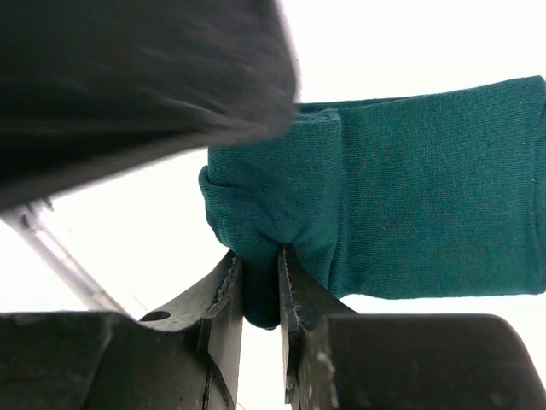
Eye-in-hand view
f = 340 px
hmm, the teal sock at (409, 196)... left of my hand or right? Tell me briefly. Looks like right.
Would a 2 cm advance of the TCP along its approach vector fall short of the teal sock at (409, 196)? no
